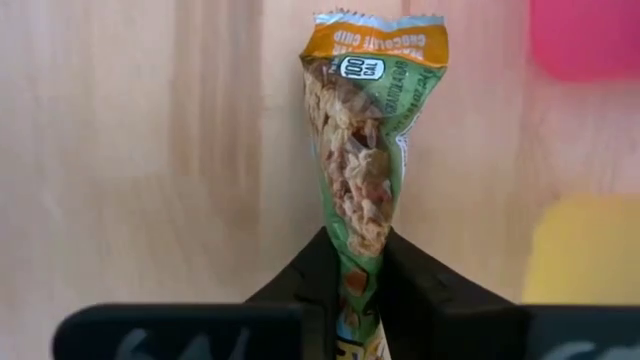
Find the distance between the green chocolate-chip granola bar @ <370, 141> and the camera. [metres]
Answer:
Around 0.073 m.
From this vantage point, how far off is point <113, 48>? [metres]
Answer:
Around 0.088 m.
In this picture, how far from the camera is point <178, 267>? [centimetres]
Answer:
Around 10.0 cm.
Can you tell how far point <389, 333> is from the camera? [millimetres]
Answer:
Around 82 mm.
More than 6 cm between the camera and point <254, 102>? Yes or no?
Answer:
Yes.
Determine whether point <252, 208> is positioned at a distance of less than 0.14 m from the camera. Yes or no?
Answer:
Yes.
